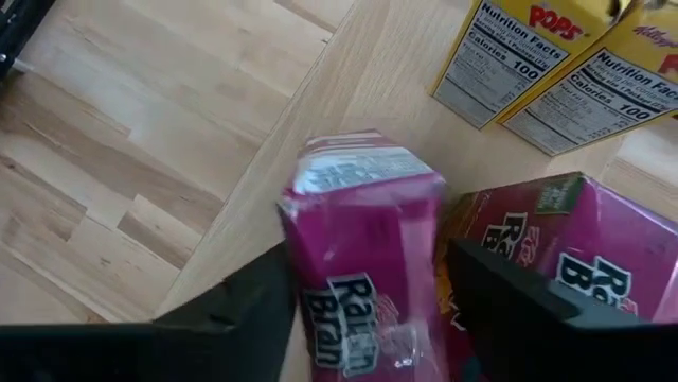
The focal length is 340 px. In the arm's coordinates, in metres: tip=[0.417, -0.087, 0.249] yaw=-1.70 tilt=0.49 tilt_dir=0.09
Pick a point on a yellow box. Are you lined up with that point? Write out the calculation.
Yellow box: pixel (610, 93)
Spot straight below the gripper: (377, 250)
Gap right in the picture ≈ 0.090 m
Gap up in the picture ≈ 0.059 m
Picture right, in the arm's axes = (cos(yaw), sin(yaw)) = (cos(-1.70), sin(-1.70)) = (-0.129, -0.992)
Picture up, in the arm's axes = (-sin(yaw), cos(yaw)) = (0.992, -0.129)
Move = gap right · picture right + gap up · picture up = 0.090 · (-0.129, -0.992) + 0.059 · (0.992, -0.129) = (0.047, -0.097) m
Goal = tip + move = (0.417, -0.087) + (0.047, -0.097) = (0.464, -0.184) m
Length of the move = √(0.047² + (-0.097)²) = 0.108 m
Lined up (within 0.02 m)? 0.108 ≥ 0.02, so no
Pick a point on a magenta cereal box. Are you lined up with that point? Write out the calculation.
Magenta cereal box: pixel (361, 194)
Spot straight below the gripper: (377, 250)
Gap right in the picture ≈ -0.004 m
Gap up in the picture ≈ 0.015 m
Picture right, in the arm's axes = (cos(yaw), sin(yaw)) = (cos(-1.70), sin(-1.70)) = (-0.129, -0.992)
Picture up, in the arm's axes = (-sin(yaw), cos(yaw)) = (0.992, -0.129)
Move = gap right · picture right + gap up · picture up = -0.004 · (-0.129, -0.992) + 0.015 · (0.992, -0.129) = (0.015, 0.002) m
Goal = tip + move = (0.417, -0.087) + (0.015, 0.002) = (0.432, -0.085) m
Length of the move = √(0.015² + 0.002²) = 0.015 m
Lined up (within 0.02 m)? 0.015 < 0.02, so yes
